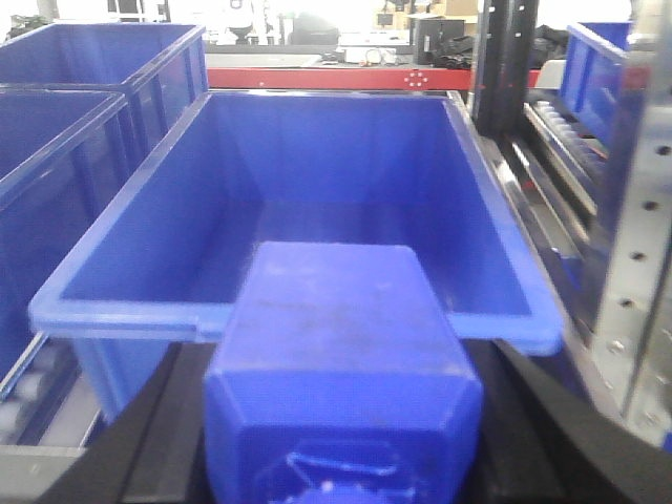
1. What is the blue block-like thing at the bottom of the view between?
The dark gripper parts
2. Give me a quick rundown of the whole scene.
A large open blue bin sits in the middle, with more blue bins to the left and right and a metal frame with holes on the right. A blue block-like object is in the foreground between dark gripper parts. Behind the bins there's a red horizontal bar and a cluttered background with boxes and dark items.
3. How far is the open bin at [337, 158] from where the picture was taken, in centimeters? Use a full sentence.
The camera is separated from the open bin at [337, 158] by 77.5 cm.
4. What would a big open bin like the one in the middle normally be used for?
Holding or sorting items
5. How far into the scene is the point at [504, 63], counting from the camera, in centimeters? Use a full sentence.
The range from the camera to the point at [504, 63] is 101.4 cm.
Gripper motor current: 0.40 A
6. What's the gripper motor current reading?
0.40 A
